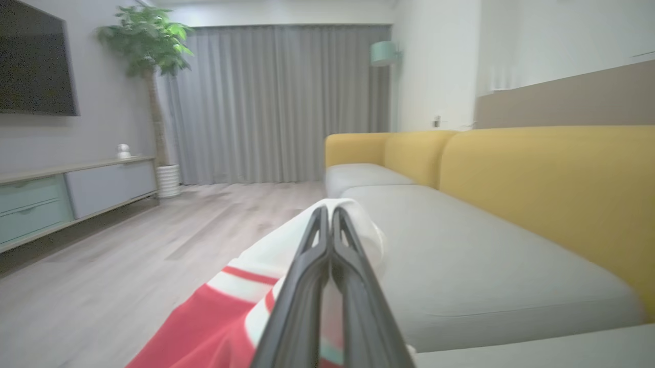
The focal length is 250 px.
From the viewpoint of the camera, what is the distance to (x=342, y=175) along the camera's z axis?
190.6 cm

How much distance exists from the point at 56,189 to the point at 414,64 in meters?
3.049

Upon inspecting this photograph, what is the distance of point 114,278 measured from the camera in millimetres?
1177

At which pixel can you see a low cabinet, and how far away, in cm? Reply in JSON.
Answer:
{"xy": [66, 189], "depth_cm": 150.0}

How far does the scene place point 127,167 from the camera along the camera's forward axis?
6.694 ft

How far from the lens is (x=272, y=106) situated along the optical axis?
3.318 m

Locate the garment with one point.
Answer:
(204, 317)

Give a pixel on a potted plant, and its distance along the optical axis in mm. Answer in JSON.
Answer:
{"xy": [148, 45], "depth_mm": 2322}

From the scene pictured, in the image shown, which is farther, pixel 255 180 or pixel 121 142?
pixel 255 180

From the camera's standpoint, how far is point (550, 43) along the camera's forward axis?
1.292m

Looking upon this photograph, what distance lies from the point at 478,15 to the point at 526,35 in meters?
0.315

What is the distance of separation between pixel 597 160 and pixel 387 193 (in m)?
0.743

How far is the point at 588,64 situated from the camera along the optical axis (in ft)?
3.614

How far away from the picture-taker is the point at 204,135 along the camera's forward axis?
3.358m

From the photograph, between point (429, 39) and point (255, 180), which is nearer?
point (429, 39)

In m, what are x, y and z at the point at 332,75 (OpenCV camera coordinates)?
(0.074, -1.575, 3.277)

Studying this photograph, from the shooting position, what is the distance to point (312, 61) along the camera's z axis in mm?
3221

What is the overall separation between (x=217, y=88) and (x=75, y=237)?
91.28 inches

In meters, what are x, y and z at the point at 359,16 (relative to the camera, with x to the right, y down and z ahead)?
(0.407, -2.261, 3.102)

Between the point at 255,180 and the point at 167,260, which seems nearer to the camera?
the point at 167,260

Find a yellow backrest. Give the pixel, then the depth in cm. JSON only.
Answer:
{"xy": [537, 178], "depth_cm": 80.5}
